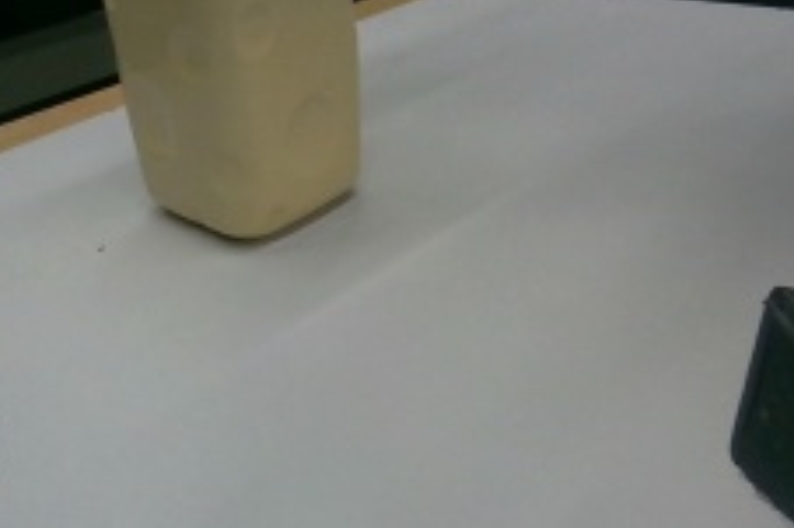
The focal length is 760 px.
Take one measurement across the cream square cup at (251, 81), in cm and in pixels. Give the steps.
True span ≈ 9.7 cm
Edge pixels: (124, 85), (358, 78)
Span in pixels = √((358 - 124)² + (85 - 78)²) = 234 px
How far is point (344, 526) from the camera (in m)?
0.21
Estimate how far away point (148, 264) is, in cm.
32.6
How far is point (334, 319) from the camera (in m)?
0.28
